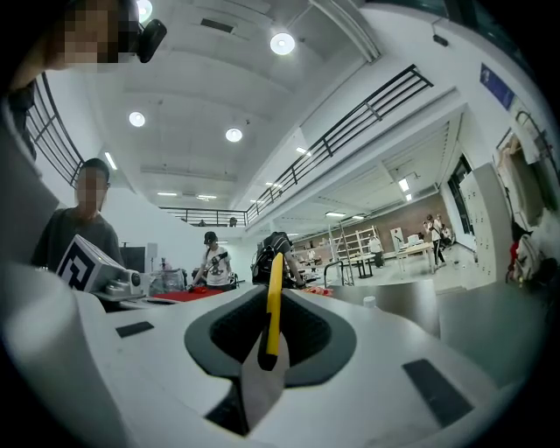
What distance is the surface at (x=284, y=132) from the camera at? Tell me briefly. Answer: Close to 3.76 m.
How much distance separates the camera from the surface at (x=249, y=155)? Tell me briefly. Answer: About 5.25 m from the camera.
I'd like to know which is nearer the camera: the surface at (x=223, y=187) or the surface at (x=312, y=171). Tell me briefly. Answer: Should be the surface at (x=312, y=171).
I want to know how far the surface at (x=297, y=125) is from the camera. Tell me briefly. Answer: 3.48 m from the camera.
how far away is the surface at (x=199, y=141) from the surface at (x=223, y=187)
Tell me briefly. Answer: Approximately 2.82 m.
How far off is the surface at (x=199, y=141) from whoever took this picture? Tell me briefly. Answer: Approximately 4.09 m.
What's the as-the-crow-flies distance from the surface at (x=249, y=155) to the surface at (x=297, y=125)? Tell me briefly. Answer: Estimated: 2.51 m.
